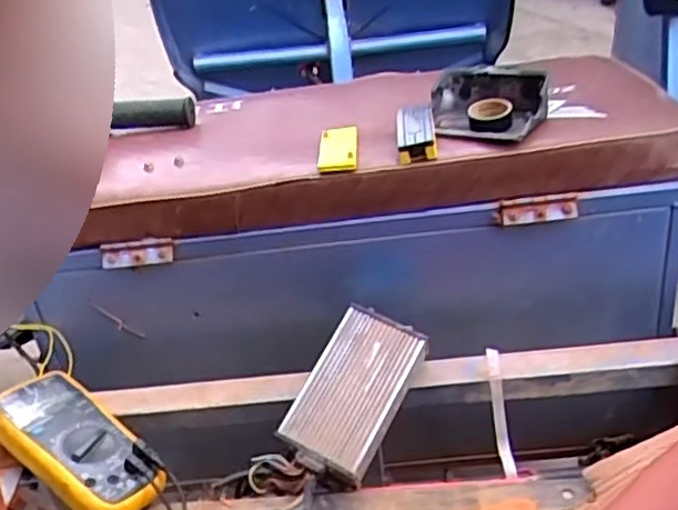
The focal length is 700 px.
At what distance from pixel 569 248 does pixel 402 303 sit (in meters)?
0.18

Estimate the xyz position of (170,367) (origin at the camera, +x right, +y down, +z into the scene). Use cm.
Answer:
(-19.0, 12.6, 79.4)

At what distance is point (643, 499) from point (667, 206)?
1.326 ft

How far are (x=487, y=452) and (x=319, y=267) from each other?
1.095 feet

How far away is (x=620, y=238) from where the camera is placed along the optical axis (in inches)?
27.90

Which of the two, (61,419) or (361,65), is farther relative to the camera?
(361,65)

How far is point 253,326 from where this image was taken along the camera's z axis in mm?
773

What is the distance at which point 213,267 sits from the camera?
2.383ft

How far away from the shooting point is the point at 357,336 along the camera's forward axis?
0.67 m

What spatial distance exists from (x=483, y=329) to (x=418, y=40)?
0.69m

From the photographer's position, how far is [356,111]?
0.93m

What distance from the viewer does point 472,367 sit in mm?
701

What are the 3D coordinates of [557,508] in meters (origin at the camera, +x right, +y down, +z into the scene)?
(0.185, 0.214, 0.596)

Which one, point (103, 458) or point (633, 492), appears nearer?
point (633, 492)

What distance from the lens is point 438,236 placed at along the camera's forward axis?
27.78 inches

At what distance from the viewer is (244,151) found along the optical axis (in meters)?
0.73

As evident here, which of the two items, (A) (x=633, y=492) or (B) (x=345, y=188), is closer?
(A) (x=633, y=492)

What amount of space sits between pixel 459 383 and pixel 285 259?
21.4 cm

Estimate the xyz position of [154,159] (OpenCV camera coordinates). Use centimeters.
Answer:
(-20.0, -10.3, 76.4)

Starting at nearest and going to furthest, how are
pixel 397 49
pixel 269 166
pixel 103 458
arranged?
pixel 103 458, pixel 269 166, pixel 397 49

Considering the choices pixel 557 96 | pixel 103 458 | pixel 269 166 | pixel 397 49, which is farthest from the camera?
pixel 397 49

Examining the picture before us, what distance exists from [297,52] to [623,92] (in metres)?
0.68

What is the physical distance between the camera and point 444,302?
2.485ft
